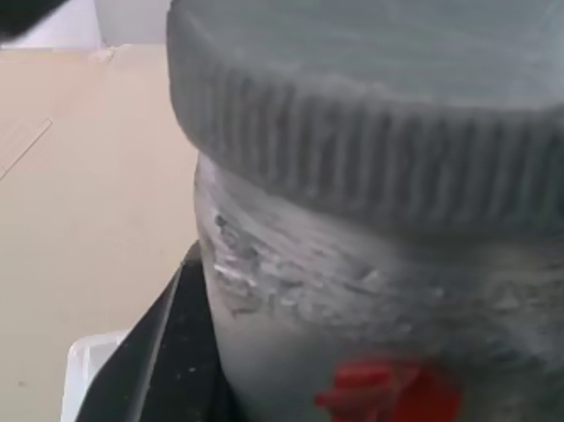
**Estimate how far from the lens the spot at pixel (497,277) is. Answer in cm.**
around 5.4cm

**Estimate how far from the lens the spot at pixel (200,400) is. Answer in cm.**
around 6.2cm

**Estimate how far from the lens the spot at pixel (308,363) is. Answer in cm.**
around 5.8cm

**Estimate how far from the lens the spot at pixel (532,265) is. Answer in cm.**
around 5.4cm

**Estimate how far from the lens the spot at pixel (343,301) is. Answer in cm.**
around 5.6cm

**Estimate how far from the lens the spot at pixel (385,147) is. Answer in cm.**
around 5.2cm

